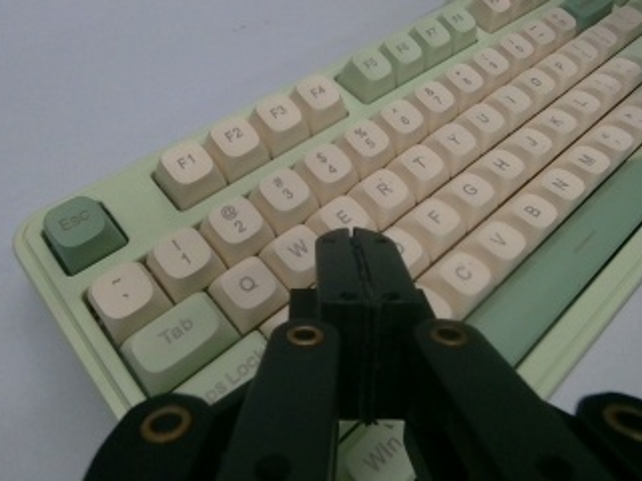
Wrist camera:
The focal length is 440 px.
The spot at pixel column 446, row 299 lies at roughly 13 centimetres from the camera.
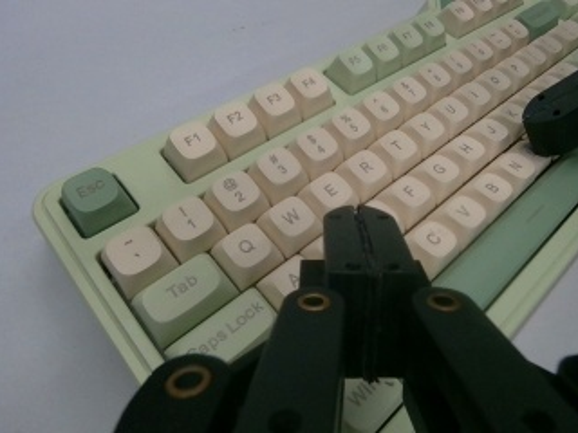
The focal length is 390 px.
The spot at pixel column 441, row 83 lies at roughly 18 centimetres from the camera.
